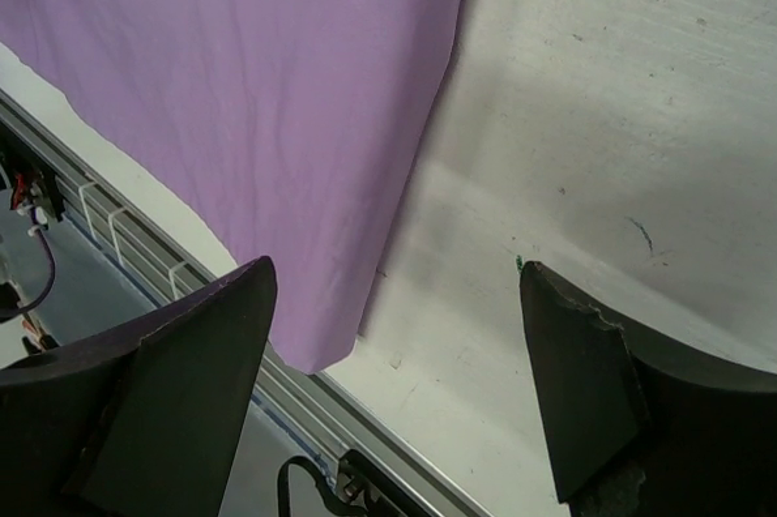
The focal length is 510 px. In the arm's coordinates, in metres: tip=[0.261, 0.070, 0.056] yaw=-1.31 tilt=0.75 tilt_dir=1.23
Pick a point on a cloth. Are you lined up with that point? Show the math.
Cloth: pixel (253, 42)
Going straight down, the gripper lands at: (478, 216)
Gap right in the picture ≈ -0.092 m
Gap up in the picture ≈ 0.051 m
Picture right, in the arm's axes = (cos(yaw), sin(yaw)) = (cos(-1.31), sin(-1.31)) = (0.258, -0.966)
Picture up, in the arm's axes = (-sin(yaw), cos(yaw)) = (0.966, 0.258)
Move = gap right × picture right + gap up × picture up = -0.092 × (0.258, -0.966) + 0.051 × (0.966, 0.258) = (0.026, 0.102) m
Goal = tip + move = (0.261, 0.070) + (0.026, 0.102) = (0.287, 0.172) m
Length of the move = √(0.026² + 0.102²) = 0.105 m
Lined up (within 0.02 m)? 0.105 ≥ 0.02, so no
